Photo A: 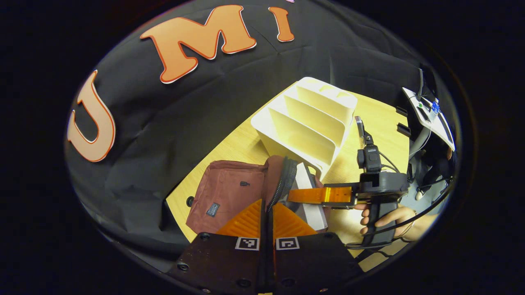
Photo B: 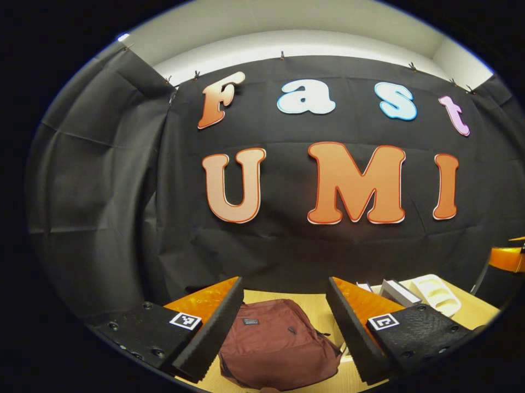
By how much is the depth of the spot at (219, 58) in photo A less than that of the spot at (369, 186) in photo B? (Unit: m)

0.210 m

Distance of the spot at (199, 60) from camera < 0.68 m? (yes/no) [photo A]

yes

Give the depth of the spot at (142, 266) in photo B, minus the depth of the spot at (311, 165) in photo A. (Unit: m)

0.320 m

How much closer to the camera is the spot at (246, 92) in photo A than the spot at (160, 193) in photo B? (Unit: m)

0.215 m

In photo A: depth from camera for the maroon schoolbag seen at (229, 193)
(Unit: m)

~0.375 m

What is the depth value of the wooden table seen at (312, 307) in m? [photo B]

~0.561 m

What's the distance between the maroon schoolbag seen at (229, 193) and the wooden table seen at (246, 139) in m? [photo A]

~0.303 m

